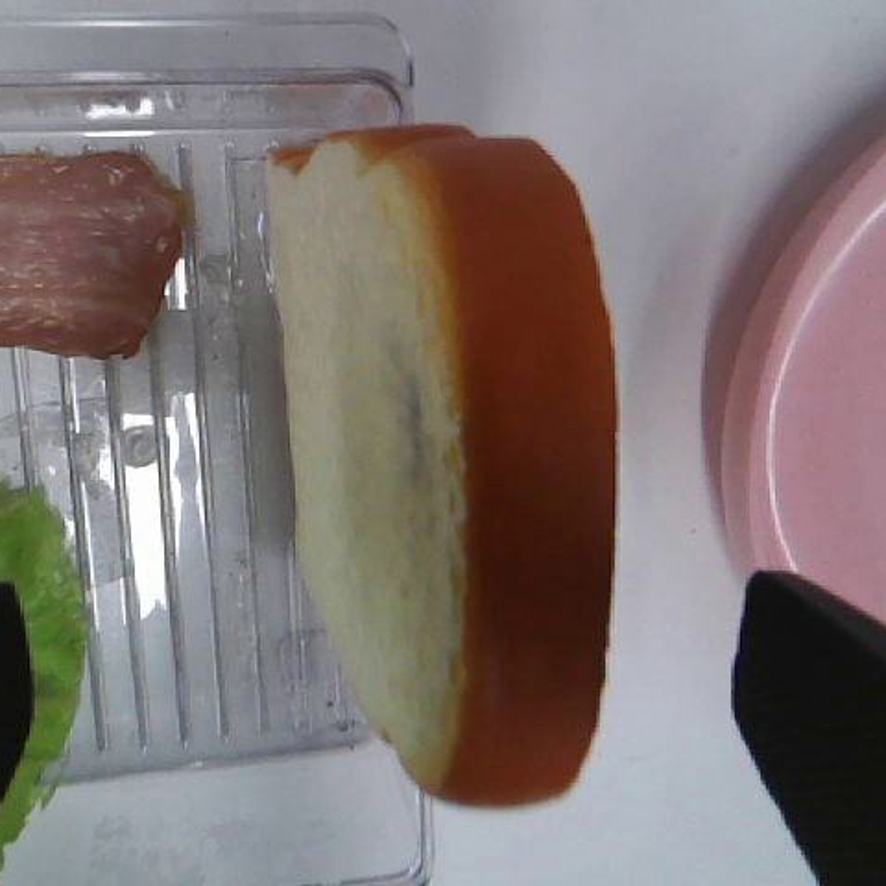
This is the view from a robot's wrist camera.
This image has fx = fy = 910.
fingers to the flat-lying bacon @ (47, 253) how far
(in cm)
Roughly 14.5 centimetres.
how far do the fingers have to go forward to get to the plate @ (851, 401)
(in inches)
Roughly 5.4 inches.
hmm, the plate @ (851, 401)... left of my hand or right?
Right.
